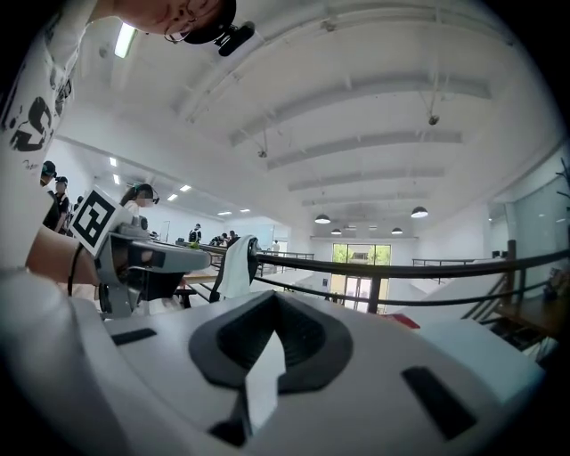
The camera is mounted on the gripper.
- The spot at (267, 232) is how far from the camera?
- The camera sees the spot at (267, 232) at a depth of 5.50 m.
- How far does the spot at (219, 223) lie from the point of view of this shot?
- Relative to the camera, the spot at (219, 223) sits at a depth of 6.08 m.
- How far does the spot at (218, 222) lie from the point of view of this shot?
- From the lens, the spot at (218, 222) is about 6.06 m away.
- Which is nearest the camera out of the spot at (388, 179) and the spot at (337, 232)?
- For the spot at (388, 179) versus the spot at (337, 232), closer to the camera is the spot at (388, 179).
